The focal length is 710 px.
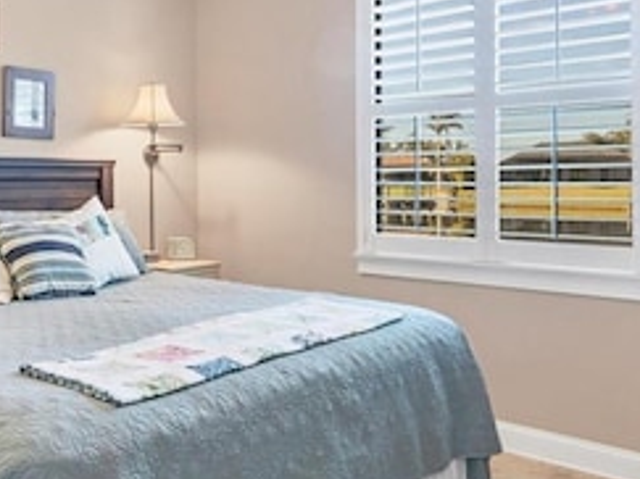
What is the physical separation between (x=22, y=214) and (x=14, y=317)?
92 centimetres

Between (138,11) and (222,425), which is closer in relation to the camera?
(222,425)

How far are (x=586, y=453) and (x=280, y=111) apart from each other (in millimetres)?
2143

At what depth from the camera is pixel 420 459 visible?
7.49 feet

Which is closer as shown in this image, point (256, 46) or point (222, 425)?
point (222, 425)

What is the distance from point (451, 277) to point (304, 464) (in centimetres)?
192

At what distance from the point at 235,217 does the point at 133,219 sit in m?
0.62

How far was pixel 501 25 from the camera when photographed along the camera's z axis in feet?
11.0

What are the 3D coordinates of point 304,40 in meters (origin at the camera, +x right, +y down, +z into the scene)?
(-0.11, -1.10, 3.90)

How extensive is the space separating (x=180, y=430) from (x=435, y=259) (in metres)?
2.29

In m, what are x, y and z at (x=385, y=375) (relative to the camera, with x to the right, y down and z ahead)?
(0.16, 0.38, 2.17)

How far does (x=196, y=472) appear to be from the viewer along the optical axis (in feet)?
4.92

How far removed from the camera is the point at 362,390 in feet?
6.75

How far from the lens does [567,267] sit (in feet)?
10.8

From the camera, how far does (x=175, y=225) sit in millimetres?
4324

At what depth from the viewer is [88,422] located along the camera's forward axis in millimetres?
1366

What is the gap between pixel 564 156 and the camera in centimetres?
328

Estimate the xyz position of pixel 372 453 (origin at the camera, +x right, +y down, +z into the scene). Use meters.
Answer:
(0.11, 0.57, 2.07)

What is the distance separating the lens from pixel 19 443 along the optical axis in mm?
1232

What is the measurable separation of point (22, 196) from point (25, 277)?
3.05 feet

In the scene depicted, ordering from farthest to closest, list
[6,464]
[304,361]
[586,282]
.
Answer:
1. [586,282]
2. [304,361]
3. [6,464]

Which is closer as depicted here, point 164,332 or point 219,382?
point 219,382

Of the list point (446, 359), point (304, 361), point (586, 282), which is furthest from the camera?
point (586, 282)
